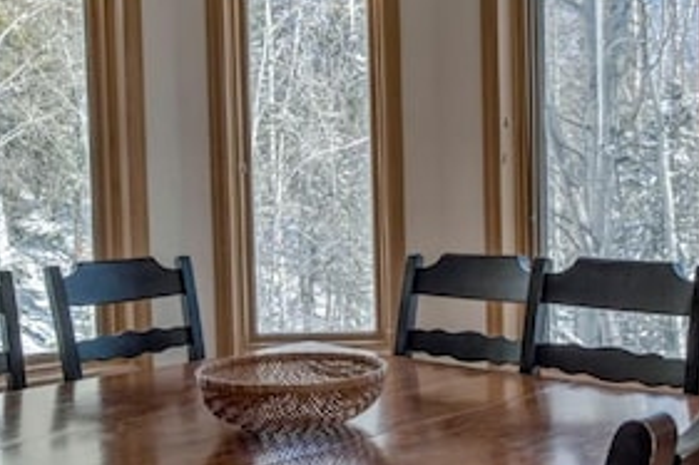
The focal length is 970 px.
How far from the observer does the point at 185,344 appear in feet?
8.28

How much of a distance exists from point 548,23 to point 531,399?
5.66 ft

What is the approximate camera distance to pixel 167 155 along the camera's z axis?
138 inches

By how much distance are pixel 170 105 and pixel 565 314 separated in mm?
1572

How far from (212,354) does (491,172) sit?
1.19 metres

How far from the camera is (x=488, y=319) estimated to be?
3296mm

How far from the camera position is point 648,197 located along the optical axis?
291 cm

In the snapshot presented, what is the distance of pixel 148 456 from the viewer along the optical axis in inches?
60.1

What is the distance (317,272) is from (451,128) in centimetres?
72

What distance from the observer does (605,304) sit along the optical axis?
210 cm

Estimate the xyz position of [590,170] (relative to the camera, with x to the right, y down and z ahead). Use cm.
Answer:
(77, -20, 309)

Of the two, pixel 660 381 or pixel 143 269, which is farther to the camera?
pixel 143 269

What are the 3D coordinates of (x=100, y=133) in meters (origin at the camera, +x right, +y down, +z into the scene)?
(-0.88, -0.35, 3.47)

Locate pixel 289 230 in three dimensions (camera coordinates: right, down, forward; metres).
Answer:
(-0.22, -0.01, 3.59)

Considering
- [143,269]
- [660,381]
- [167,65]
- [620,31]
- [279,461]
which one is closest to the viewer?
[279,461]

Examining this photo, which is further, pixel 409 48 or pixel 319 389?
pixel 409 48

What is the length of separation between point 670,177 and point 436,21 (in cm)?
102

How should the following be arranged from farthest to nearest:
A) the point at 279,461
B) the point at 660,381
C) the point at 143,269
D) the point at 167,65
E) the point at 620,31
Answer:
the point at 167,65, the point at 620,31, the point at 143,269, the point at 660,381, the point at 279,461

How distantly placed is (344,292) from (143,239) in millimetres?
742

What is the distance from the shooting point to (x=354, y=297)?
140 inches

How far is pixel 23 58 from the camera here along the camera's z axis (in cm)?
331

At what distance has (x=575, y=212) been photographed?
315cm

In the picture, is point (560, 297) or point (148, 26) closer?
point (560, 297)
